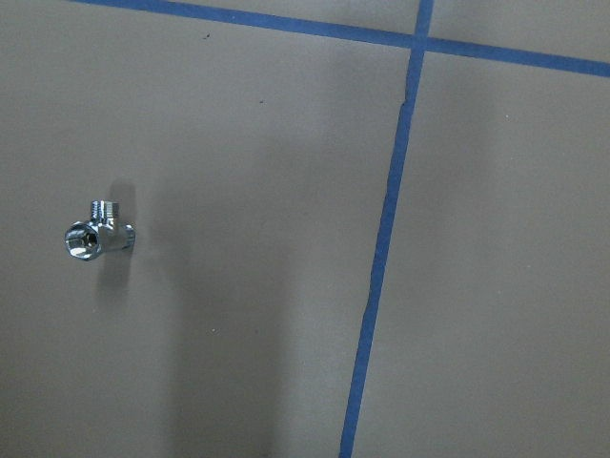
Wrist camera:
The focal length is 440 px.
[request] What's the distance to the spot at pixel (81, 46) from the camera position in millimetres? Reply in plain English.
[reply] The estimated depth of the spot at pixel (81, 46) from the camera is 346 millimetres.
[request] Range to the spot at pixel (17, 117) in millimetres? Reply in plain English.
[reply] The estimated depth of the spot at pixel (17, 117) from the camera is 352 millimetres.
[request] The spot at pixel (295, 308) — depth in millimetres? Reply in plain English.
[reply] The spot at pixel (295, 308) sits 343 millimetres from the camera.
